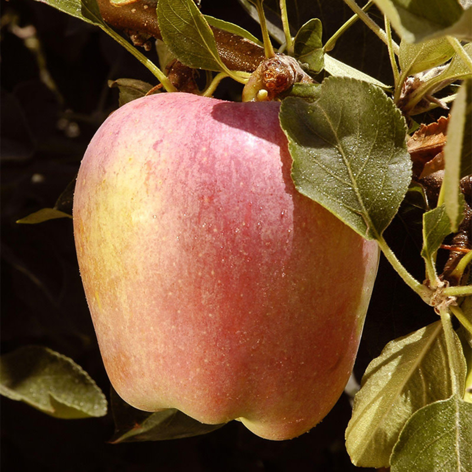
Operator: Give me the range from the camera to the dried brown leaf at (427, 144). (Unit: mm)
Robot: Approximately 251 millimeters.
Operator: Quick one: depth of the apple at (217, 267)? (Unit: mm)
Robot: Approximately 226 millimeters.
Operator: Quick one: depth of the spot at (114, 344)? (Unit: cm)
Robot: Approximately 24 centimeters.
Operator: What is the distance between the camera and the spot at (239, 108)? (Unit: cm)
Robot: Approximately 23 centimeters.
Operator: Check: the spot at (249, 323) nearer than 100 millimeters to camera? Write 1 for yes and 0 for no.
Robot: 0
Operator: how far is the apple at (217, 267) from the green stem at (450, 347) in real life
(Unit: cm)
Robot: Approximately 6 centimeters.
